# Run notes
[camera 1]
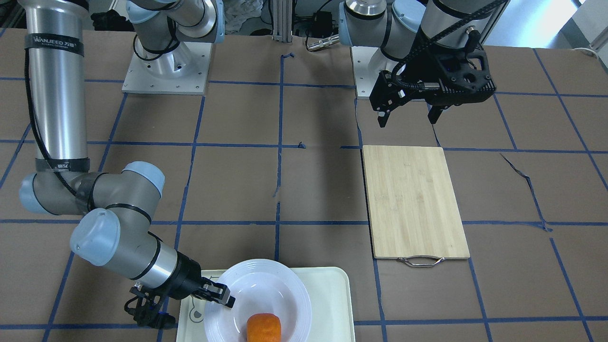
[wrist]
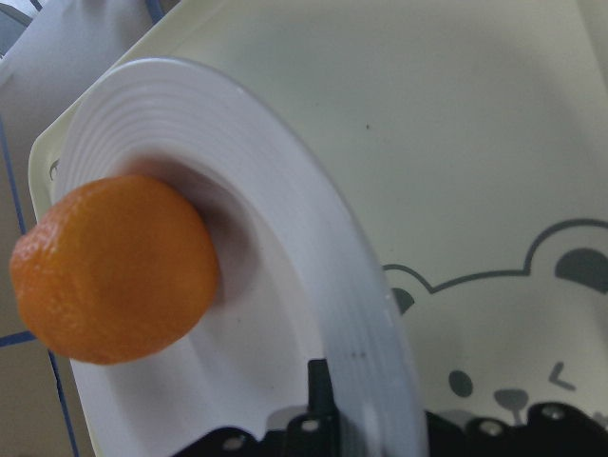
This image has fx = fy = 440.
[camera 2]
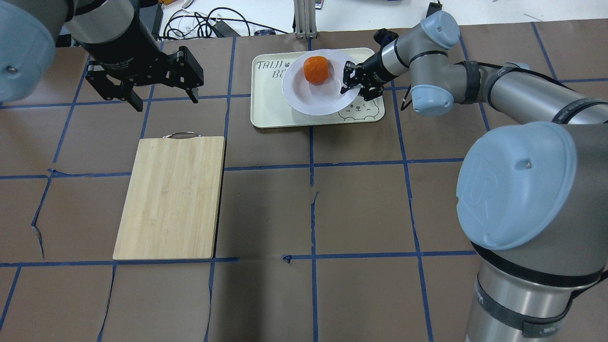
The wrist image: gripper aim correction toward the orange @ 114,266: 3 in to the left, then 2 in up
